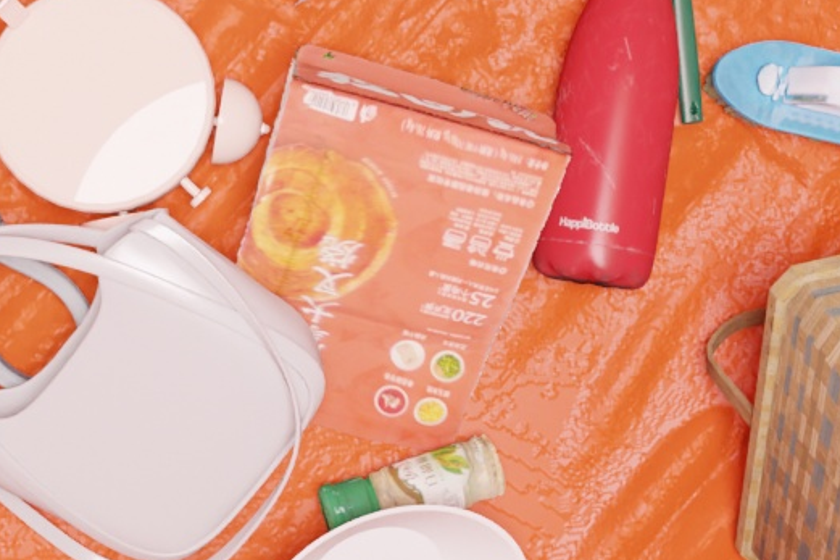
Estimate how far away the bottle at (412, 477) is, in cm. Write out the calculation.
Edge pixels: (324, 518), (500, 462)
Real size ≈ 11.3 cm
Apparent size = √((500 − 324)² + (518 − 462)²) = 185 px
Focal length ≈ 1480 px
Depth = focal length × real size ÷ apparent size = 1480 × 11.3 ÷ 185 = 90.4 cm
